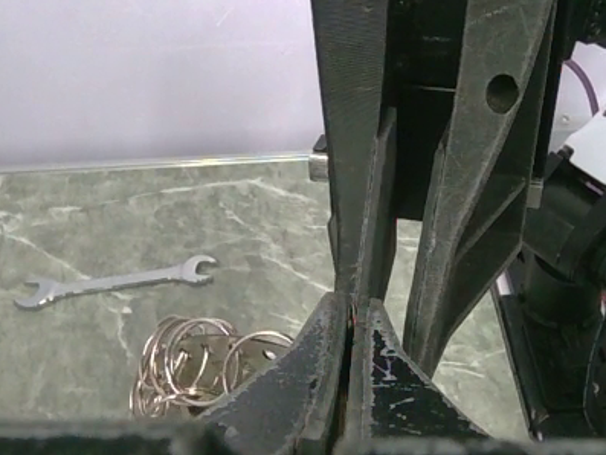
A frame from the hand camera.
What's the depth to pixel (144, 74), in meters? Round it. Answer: 0.72
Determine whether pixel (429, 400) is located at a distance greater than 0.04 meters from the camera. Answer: yep
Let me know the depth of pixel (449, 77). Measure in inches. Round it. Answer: 7
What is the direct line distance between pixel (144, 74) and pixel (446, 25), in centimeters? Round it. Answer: 59
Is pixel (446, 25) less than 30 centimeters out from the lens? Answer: yep
